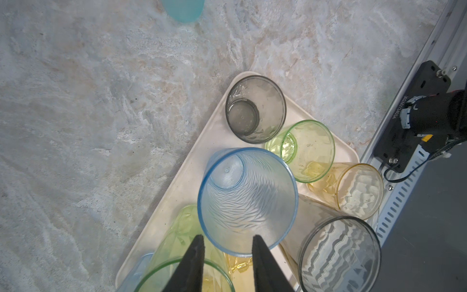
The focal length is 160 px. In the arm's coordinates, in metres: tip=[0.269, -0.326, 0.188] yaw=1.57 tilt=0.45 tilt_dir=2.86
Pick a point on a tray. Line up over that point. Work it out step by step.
Tray: pixel (180, 195)
Where the gripper would land: (216, 177)
Offset right in the picture ≈ -0.056 m
Offset up in the picture ≈ -0.025 m
Picture right, in the arm's axes = (cos(yaw), sin(yaw)) = (cos(1.57), sin(1.57)) = (0.001, 1.000)
Picture up, in the arm's axes = (-sin(yaw), cos(yaw)) = (-1.000, 0.001)
Move = offset right × picture right + offset up × picture up = -0.056 × (0.001, 1.000) + (-0.025) × (-1.000, 0.001) = (0.025, -0.056) m
New position = tip + move = (0.269, -0.326) + (0.025, -0.056) = (0.294, -0.382) m
Length of the move = √(0.025² + (-0.056)²) = 0.061 m
Lined up already (within 0.02 m)? 0.061 ≥ 0.02, so no
